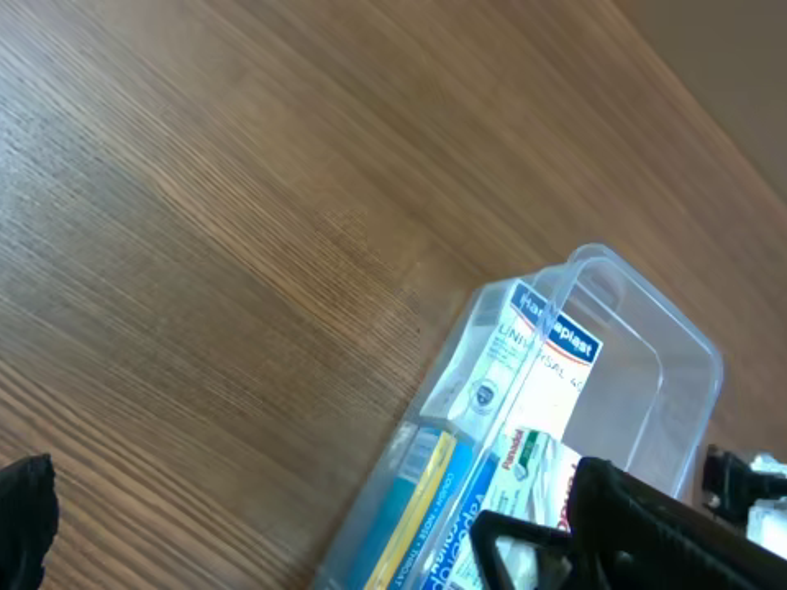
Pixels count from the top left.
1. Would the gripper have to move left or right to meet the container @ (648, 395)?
Right
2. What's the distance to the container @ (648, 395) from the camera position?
Roughly 0.346 m
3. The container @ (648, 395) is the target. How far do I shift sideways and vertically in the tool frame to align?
Right by 0.218 m and down by 0.139 m
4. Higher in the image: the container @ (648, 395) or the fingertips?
The container @ (648, 395)
